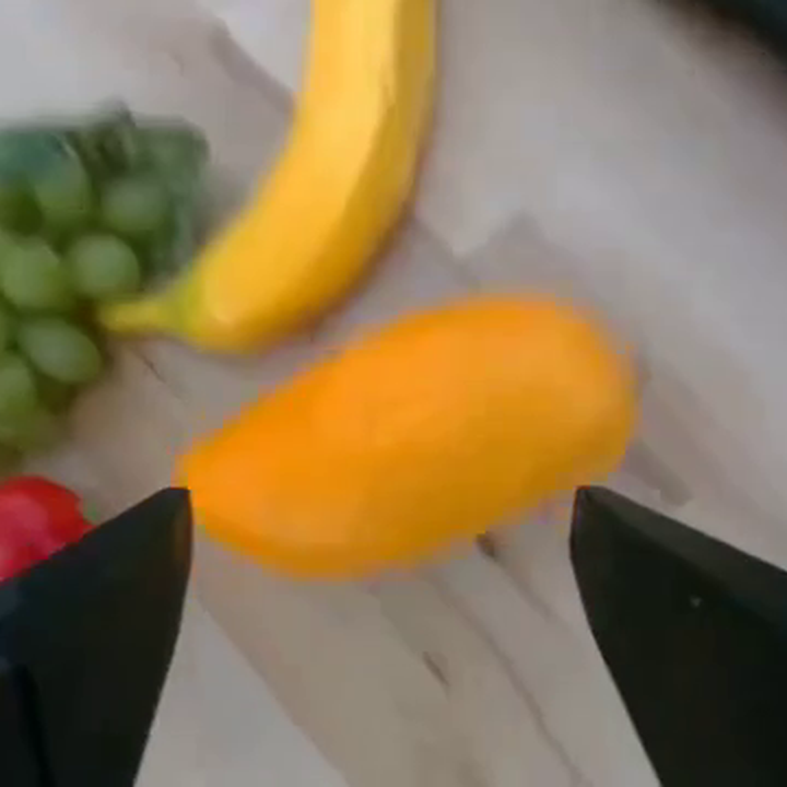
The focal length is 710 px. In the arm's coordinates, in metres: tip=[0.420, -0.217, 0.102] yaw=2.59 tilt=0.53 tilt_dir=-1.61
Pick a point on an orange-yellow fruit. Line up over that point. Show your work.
Orange-yellow fruit: at (464, 416)
Where the gripper would land: (428, 501)
Offset right in the image ≈ 0.009 m
Offset up in the image ≈ 0.020 m
Image right, in the arm's axes = (cos(yaw), sin(yaw)) = (cos(2.59), sin(2.59)) = (-0.852, 0.524)
Image up, in the arm's axes = (-sin(yaw), cos(yaw)) = (-0.524, -0.852)
Move = offset right × image right + offset up × image up = 0.009 × (-0.852, 0.524) + 0.020 × (-0.524, -0.852) = (-0.018, -0.012) m
Goal = tip + move = (0.420, -0.217) + (-0.018, -0.012) = (0.402, -0.229) m
Length of the move = √((-0.018)² + (-0.012)²) = 0.022 m
Lined up before moving (within 0.02 m)? 0.022 ≥ 0.02, so no
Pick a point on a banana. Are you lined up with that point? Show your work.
Banana: at (278, 265)
Where the gripper would land: (428, 501)
Offset right in the image ≈ -0.042 m
Offset up in the image ≈ 0.063 m
Image right, in the arm's axes = (cos(yaw), sin(yaw)) = (cos(2.59), sin(2.59)) = (-0.852, 0.524)
Image up, in the arm's axes = (-sin(yaw), cos(yaw)) = (-0.524, -0.852)
Move = offset right × image right + offset up × image up = -0.042 × (-0.852, 0.524) + 0.063 × (-0.524, -0.852) = (0.003, -0.076) m
Goal = tip + move = (0.420, -0.217) + (0.003, -0.076) = (0.423, -0.293) m
Length of the move = √(0.003² + (-0.076)²) = 0.076 m
Lined up (within 0.02 m)? 0.076 ≥ 0.02, so no
